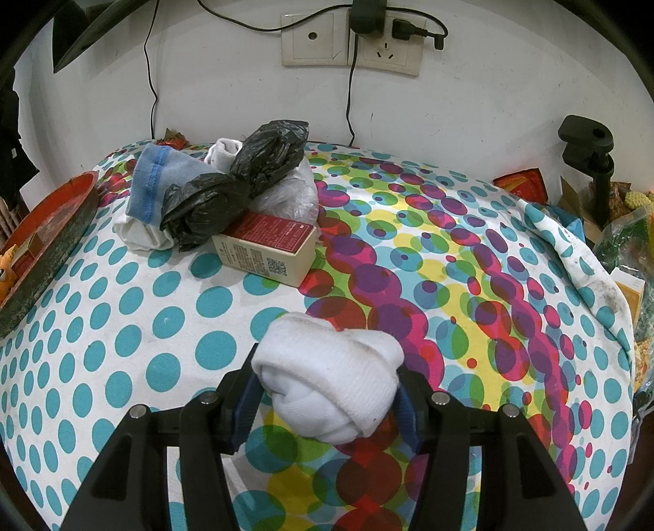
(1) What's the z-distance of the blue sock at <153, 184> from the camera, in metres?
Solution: Close to 0.126 metres.
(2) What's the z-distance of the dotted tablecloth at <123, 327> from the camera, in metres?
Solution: Close to 0.133 metres.
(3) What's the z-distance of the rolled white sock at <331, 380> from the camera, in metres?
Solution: Close to 0.078 metres.
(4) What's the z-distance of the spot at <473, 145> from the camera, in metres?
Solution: Close to 0.247 metres.
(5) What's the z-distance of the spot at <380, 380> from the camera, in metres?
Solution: Close to 0.082 metres.
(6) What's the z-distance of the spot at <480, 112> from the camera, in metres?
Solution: Close to 0.210 metres.
